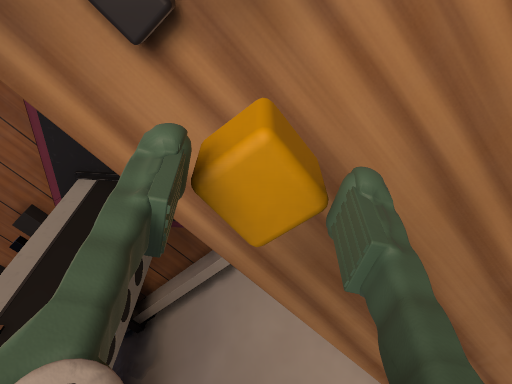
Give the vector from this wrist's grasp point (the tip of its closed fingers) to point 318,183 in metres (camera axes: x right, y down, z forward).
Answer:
(0.020, 0.000, -0.001)

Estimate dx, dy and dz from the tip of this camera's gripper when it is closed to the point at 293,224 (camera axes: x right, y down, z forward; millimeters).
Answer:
(12, 16, 4)

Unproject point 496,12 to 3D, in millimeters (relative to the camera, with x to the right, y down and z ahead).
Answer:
(145, -108, 220)

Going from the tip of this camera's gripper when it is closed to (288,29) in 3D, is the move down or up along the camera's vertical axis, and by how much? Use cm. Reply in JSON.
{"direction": "up", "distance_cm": 9.8}

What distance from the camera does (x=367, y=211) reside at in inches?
4.56

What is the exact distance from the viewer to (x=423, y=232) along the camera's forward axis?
0.314 meters

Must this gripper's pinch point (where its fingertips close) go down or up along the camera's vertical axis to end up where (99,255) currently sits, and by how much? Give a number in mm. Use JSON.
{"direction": "down", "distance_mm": 17}

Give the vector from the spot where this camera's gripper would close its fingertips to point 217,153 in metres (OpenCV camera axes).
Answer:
(-0.017, -0.010, -0.004)

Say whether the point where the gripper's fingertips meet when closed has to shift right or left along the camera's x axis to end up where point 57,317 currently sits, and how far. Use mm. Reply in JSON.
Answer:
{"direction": "left", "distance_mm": 37}

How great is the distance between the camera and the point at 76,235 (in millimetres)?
689

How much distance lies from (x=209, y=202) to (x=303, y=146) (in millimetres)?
46

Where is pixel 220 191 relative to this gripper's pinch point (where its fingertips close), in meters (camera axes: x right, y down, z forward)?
(-0.015, 0.003, -0.005)

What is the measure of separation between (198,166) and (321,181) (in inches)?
1.87

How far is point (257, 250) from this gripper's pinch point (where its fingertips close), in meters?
0.200

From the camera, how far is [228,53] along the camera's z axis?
23.5 centimetres

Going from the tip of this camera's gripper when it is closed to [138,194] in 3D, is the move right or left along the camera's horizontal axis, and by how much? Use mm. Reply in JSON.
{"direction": "left", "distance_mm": 33}

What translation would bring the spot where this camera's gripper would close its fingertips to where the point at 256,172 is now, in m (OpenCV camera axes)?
(-0.002, -0.003, -0.009)

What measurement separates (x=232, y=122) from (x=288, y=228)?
48mm

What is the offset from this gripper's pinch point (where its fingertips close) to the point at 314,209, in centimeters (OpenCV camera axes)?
(1.9, 1.0, 0.0)

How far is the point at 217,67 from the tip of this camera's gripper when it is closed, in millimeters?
134
